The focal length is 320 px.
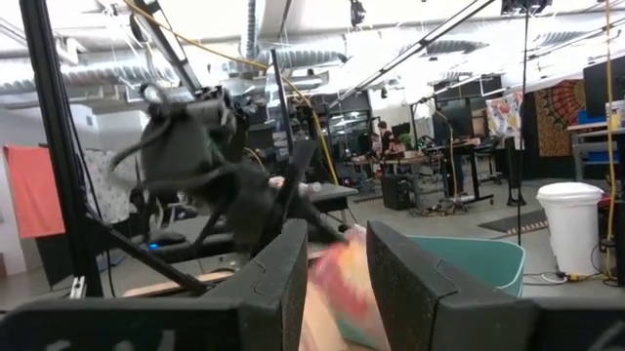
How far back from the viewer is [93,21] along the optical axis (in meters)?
3.357

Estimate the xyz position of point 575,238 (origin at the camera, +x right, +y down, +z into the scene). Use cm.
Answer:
(179.5, 41.3, 210.1)

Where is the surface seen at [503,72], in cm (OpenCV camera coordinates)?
(310.9, -167.6, 500.4)

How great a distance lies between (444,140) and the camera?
13.295 ft

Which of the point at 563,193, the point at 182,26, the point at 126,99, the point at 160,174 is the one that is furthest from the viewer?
the point at 126,99

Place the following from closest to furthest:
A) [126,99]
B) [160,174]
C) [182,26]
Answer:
[160,174]
[182,26]
[126,99]

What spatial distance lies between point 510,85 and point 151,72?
529.5 centimetres

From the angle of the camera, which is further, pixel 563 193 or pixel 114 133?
pixel 114 133

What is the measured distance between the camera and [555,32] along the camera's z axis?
15.052 ft

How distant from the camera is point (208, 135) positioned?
12.99 inches

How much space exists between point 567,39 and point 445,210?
331.2 cm

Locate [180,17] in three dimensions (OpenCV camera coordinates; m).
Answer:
(-1.405, -1.746, 3.408)

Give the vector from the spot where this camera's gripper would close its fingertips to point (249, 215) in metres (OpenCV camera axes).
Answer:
(-0.073, 0.022, 0.220)

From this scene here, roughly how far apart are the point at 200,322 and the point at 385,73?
5445 millimetres

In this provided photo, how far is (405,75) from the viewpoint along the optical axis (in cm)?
513.6

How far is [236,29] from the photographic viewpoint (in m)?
3.858

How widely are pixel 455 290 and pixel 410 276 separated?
0.035ft

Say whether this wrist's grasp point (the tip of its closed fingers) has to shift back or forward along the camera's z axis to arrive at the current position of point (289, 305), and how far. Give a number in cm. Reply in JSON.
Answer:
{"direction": "back", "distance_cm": 4.2}

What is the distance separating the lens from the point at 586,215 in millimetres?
2061

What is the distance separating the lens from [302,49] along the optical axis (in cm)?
429.9

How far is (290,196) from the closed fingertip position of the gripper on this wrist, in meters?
0.237

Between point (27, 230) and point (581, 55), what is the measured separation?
7377 mm

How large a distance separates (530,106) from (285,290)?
17.537 feet

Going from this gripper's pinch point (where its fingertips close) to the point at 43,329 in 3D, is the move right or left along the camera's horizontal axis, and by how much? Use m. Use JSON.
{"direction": "left", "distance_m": 0.040}

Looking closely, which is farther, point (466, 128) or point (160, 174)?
point (466, 128)

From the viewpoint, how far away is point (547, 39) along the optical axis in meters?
4.646

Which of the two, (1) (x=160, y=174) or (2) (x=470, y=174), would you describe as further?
(2) (x=470, y=174)
